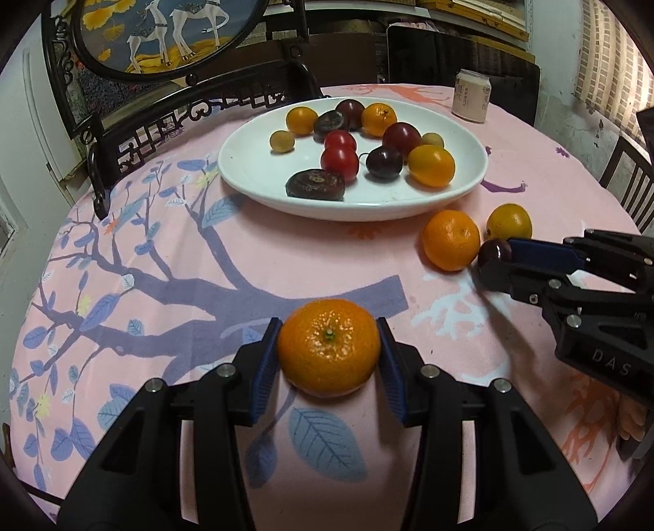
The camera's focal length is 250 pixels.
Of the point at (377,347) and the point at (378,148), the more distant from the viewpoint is the point at (378,148).
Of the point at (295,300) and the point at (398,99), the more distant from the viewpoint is the point at (398,99).
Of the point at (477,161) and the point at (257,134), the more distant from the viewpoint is the point at (257,134).
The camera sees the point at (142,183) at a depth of 25.7 centimeters.
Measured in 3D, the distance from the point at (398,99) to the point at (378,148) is 31.0 centimeters.
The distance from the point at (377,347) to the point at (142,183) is 33.8 centimeters.
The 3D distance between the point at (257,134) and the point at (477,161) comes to 23.2 centimeters.
